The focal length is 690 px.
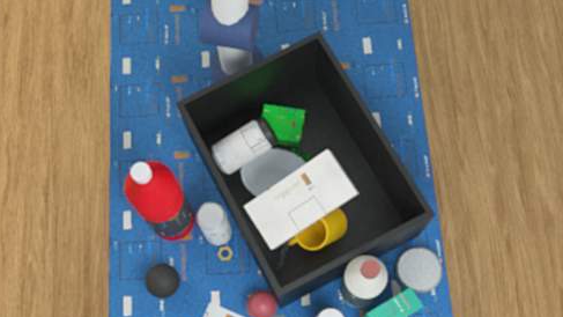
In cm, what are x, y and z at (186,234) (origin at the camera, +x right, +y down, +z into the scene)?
(-18.6, 14.9, 134.7)

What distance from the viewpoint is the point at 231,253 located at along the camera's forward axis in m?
1.328

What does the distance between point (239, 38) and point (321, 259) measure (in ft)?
1.460

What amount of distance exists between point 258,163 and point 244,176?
55 millimetres

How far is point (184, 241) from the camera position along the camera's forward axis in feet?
4.433

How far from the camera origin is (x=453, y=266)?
199.4 cm

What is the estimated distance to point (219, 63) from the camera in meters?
1.438

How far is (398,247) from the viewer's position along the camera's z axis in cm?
133.8

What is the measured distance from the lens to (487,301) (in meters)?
1.961

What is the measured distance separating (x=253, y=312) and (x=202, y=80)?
0.507 metres

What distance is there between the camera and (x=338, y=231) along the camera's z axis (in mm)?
1257

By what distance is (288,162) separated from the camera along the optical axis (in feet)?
4.483

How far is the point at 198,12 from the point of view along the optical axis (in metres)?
1.518

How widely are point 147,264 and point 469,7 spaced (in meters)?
1.436

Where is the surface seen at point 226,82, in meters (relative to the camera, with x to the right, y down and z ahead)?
(-0.103, -0.139, 1.274)

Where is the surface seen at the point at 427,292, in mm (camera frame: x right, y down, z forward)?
(269, 248, 1297)
